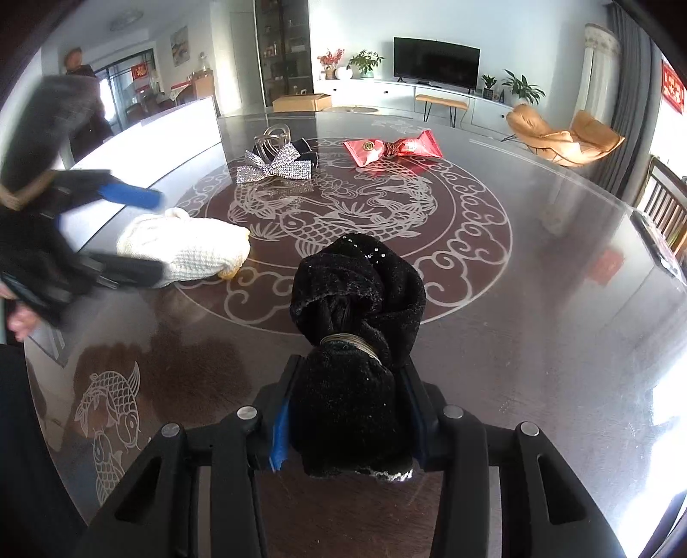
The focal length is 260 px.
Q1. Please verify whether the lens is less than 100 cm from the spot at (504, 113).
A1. no

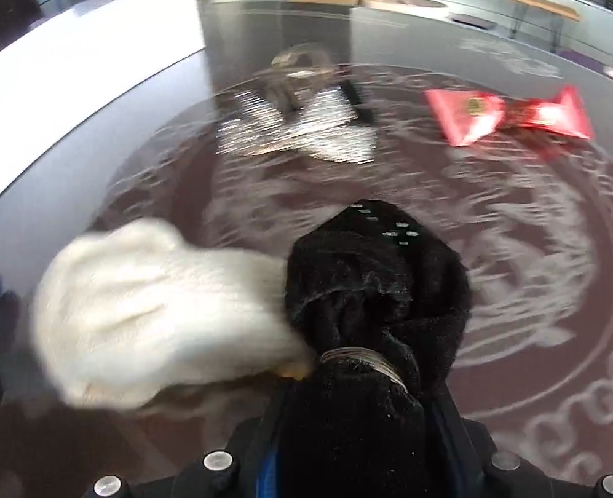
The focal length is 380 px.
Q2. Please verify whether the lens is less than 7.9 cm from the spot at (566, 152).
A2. no

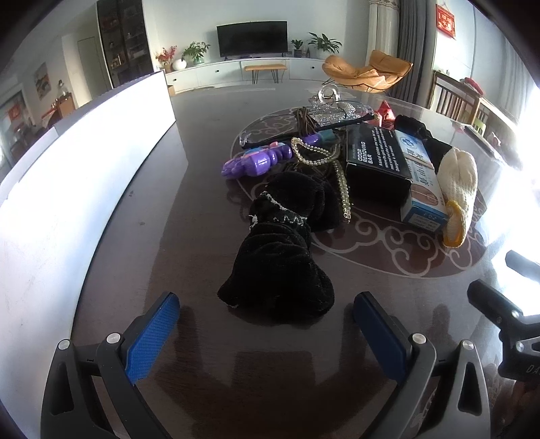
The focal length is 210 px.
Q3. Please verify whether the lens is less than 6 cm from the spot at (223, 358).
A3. no

